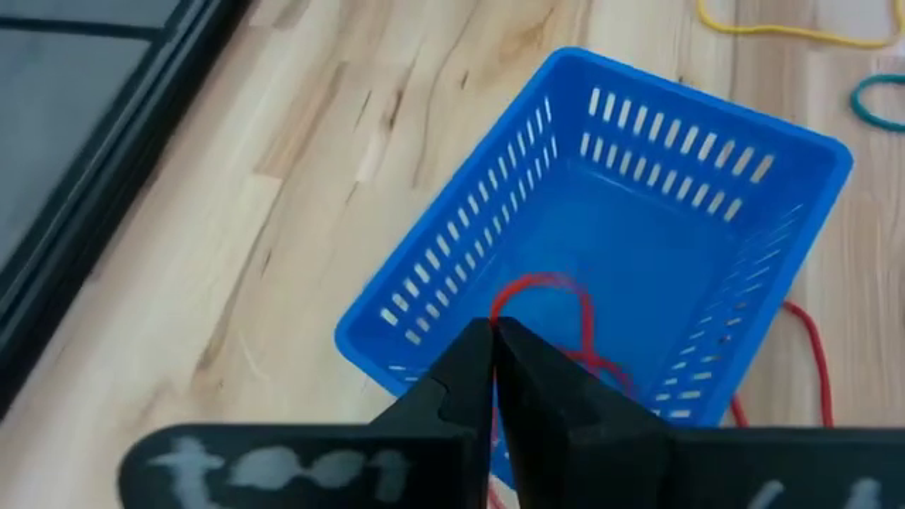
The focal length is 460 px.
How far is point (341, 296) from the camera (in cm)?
22.7
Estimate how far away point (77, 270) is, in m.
0.26
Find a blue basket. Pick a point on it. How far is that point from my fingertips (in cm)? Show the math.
Where the fingertips would meet: at (497, 339), depth ≈ 11.0 cm
Blue basket: at (632, 185), depth ≈ 21.8 cm
Forward = object depth - fingertip depth = 21.8 - 11.0 = 10.8 cm
Right of the fingertips ≈ 7.4 cm
Down from the fingertips ≈ -5.4 cm
Straight-line distance = sqrt(forward^2 + right^2 + down^2) = sqrt(10.8^2 + 7.4^2 + (-5.4)^2) = 14.2 cm
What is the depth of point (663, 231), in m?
0.21
